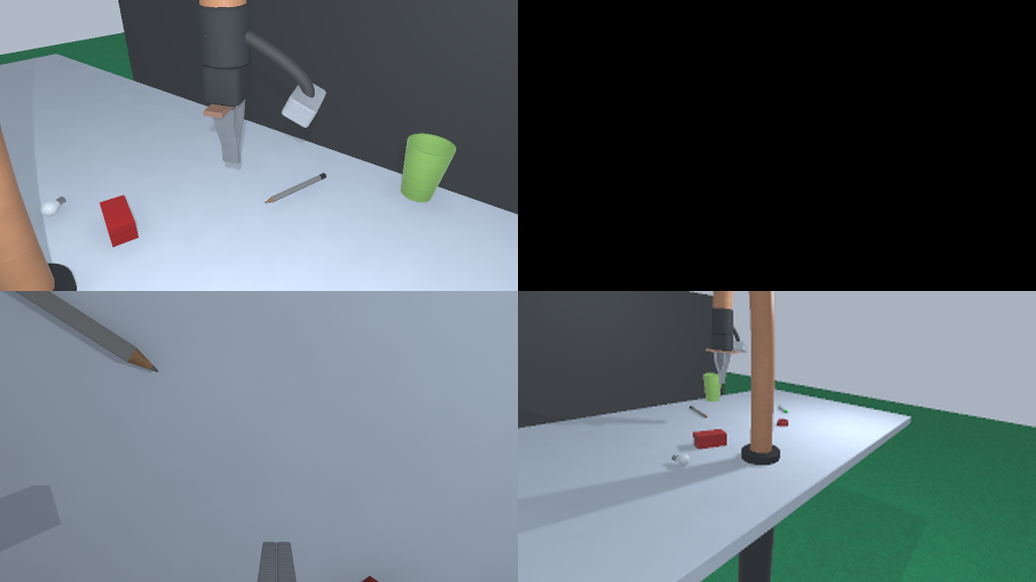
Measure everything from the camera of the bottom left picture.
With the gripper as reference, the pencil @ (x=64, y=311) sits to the left.
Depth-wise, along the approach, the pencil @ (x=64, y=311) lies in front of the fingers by 11.6 cm.
